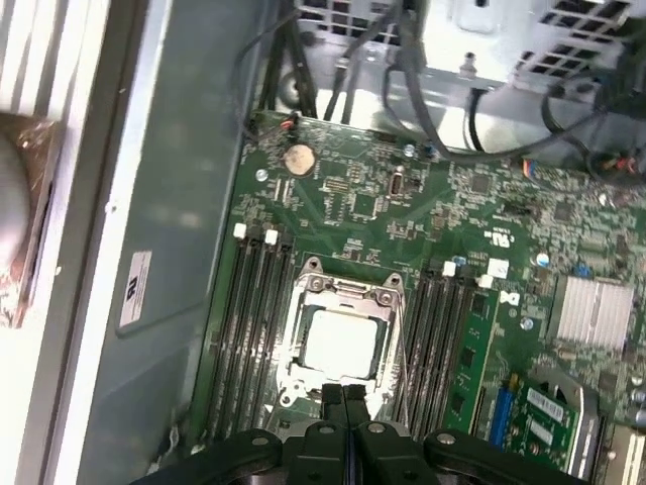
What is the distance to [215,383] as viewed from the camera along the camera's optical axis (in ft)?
0.884

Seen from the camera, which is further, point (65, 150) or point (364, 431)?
point (65, 150)

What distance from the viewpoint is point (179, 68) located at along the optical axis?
0.153 meters

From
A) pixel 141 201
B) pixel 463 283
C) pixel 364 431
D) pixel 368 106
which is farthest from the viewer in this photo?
pixel 368 106

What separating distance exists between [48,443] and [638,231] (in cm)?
33.8

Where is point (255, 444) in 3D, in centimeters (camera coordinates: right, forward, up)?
(-1.7, 10.5, -5.2)

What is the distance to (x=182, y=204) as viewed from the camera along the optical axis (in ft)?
0.631

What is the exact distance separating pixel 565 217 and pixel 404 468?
0.239 m

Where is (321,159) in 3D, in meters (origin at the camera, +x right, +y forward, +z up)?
(0.001, 0.271, 0.059)

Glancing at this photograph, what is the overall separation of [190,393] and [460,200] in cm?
22.4

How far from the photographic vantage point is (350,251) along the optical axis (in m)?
0.270

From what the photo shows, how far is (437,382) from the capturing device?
266mm

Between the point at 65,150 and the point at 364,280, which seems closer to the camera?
the point at 364,280

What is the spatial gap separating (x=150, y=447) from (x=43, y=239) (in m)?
0.179

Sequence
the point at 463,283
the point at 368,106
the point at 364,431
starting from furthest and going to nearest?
the point at 368,106
the point at 463,283
the point at 364,431

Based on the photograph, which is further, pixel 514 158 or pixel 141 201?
pixel 514 158

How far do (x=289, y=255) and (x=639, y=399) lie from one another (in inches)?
9.99

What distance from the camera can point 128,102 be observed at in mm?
123

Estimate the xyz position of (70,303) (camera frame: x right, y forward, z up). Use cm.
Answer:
(-7.7, 12.3, -1.7)

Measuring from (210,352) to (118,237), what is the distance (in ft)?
0.543

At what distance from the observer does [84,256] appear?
0.123 m

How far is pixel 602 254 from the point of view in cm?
26.7

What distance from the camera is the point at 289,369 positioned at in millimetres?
265
